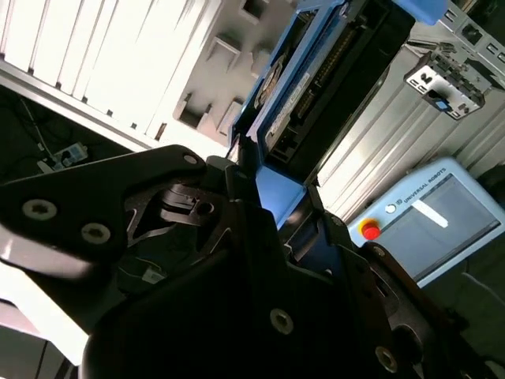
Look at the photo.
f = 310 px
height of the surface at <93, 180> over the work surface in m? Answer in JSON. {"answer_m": 0.407}
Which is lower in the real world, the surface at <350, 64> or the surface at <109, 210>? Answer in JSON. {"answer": "surface at <350, 64>"}
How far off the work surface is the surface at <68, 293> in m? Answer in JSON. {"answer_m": 0.433}
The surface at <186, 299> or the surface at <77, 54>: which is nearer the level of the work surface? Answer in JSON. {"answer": "surface at <77, 54>"}
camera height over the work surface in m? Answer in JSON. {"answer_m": 0.478}
